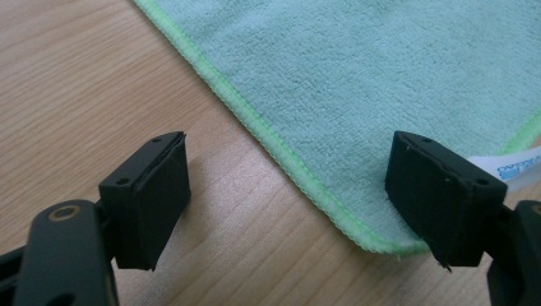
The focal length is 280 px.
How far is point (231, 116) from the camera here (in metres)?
0.12

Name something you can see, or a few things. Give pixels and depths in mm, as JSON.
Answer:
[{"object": "white label", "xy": [511, 167], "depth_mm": 96}, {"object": "cloth", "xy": [384, 77], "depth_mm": 110}]

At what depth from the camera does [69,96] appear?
0.389 feet

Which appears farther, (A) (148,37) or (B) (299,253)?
(A) (148,37)

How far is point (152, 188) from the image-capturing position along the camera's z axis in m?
0.07

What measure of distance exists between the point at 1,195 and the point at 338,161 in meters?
0.12

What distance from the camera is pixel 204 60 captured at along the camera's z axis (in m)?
0.12

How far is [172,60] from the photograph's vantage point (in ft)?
0.41

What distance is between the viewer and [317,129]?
0.10 m

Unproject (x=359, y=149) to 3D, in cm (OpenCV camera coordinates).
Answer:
(3.1, -0.1, 9.7)

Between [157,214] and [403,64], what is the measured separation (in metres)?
0.11

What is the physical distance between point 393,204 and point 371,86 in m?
0.05

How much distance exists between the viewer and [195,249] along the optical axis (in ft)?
0.32

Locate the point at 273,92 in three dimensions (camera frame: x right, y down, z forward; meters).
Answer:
(0.001, -0.023, 0.105)

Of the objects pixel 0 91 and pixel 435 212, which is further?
pixel 0 91

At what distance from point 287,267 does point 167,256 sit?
4.2 centimetres

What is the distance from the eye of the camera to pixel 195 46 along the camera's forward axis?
128 millimetres

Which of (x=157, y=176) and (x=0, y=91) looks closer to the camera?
(x=157, y=176)
